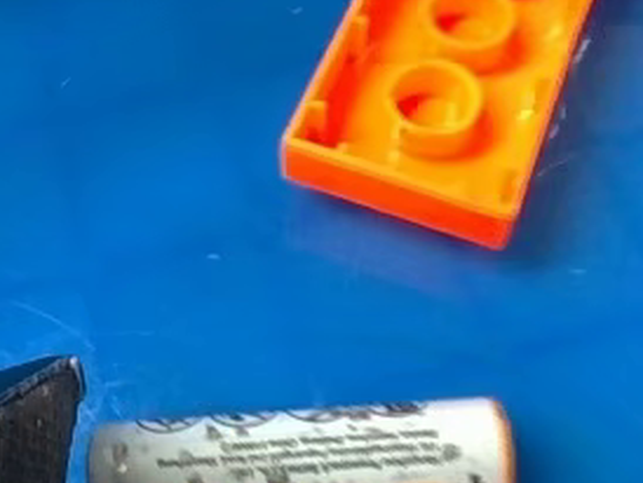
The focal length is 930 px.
From where this photo was taken, how far away is the point at 221,94?
[1] 5.8 inches [2] 11.6 inches
-> [1]
From where this photo was taken, how far away is the point at 533,118?
[1] 7.7 inches [2] 5.3 inches
-> [2]
From where this photo was taken, how far away is the point at 428,127?
[1] 3.1 inches [2] 5.1 inches
-> [2]
From where this photo was taken, how far away is the point at 625,350?
[1] 5.1 inches [2] 7.4 inches
-> [1]
From where this photo was taken, how far away is the point at 282,45?
[1] 3.4 inches [2] 1.9 inches [3] 6.0 inches
-> [3]
